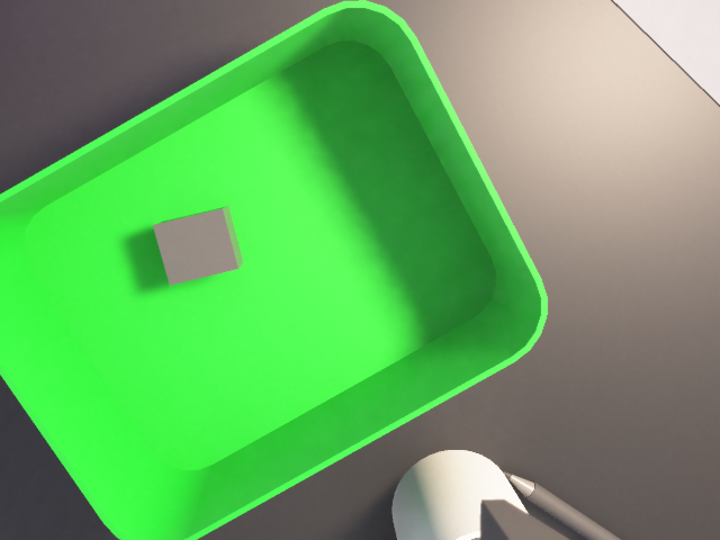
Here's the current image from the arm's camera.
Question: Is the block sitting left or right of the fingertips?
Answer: My answer: left.

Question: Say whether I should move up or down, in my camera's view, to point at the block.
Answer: The gripper should go up.

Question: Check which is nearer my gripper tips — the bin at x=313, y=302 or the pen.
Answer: It's the bin that's closer.

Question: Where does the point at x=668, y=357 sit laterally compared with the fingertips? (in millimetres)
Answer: It's 215 mm right.

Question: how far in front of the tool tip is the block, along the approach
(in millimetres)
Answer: 241 mm ahead.

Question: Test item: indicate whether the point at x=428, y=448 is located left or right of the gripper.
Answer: I'd say right.

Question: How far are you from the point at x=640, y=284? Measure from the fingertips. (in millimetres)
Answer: It's 341 mm.

